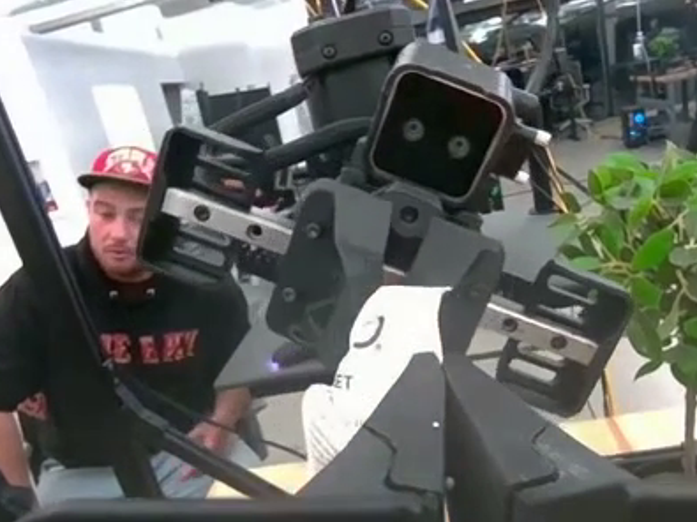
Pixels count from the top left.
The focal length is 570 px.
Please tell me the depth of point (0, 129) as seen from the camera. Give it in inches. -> 24.1 in
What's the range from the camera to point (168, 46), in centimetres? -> 476.1 cm
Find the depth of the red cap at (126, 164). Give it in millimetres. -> 937 mm
